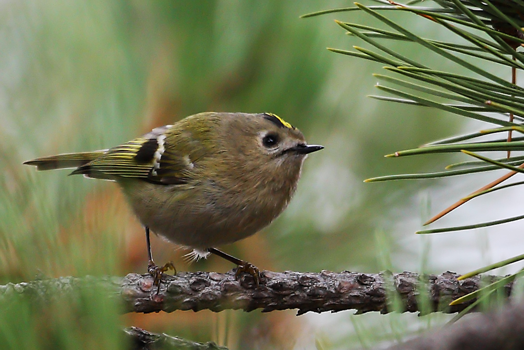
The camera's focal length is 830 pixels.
width of the small bird at (x=202, y=177) in scene	41 millimeters
